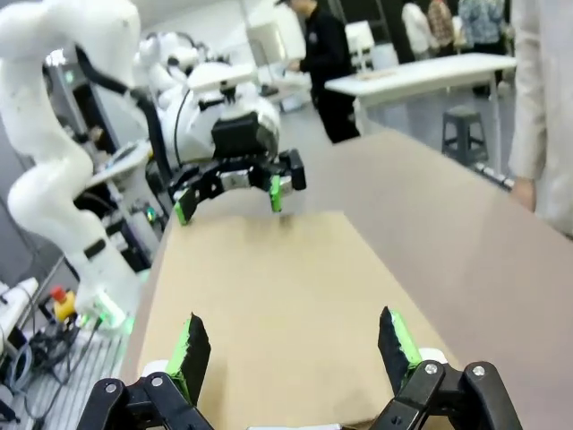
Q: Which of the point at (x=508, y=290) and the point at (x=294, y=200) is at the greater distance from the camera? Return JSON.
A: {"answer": "point at (x=294, y=200)"}
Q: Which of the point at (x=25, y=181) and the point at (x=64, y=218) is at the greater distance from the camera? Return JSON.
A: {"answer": "point at (x=64, y=218)"}
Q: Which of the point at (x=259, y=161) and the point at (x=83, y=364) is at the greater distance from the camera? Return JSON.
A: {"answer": "point at (x=83, y=364)"}
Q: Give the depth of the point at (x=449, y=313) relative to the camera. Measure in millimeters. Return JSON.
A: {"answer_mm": 294}
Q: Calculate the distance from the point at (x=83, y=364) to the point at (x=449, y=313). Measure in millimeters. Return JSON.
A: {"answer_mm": 700}
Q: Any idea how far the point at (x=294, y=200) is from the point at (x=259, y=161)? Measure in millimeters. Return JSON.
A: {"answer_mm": 264}
